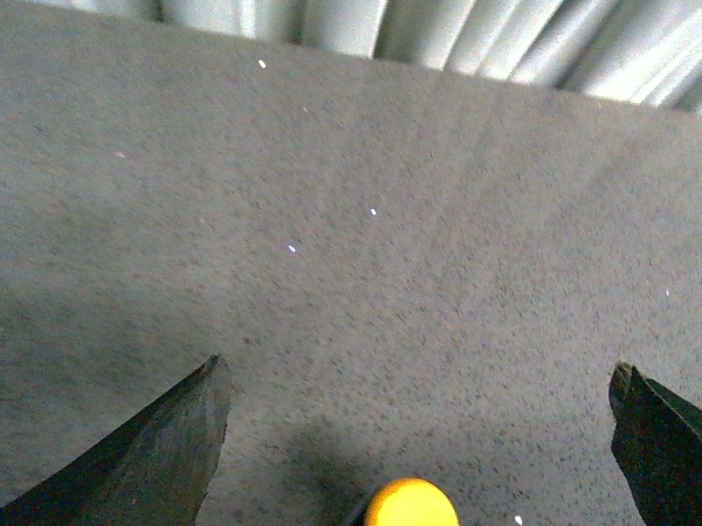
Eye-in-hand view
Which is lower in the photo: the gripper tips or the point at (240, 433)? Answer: the point at (240, 433)
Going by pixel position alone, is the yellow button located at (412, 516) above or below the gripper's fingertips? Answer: below
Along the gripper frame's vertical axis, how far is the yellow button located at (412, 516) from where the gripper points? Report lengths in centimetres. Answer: 9.2 cm down
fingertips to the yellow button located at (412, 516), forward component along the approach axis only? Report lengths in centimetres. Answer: 2.6 cm
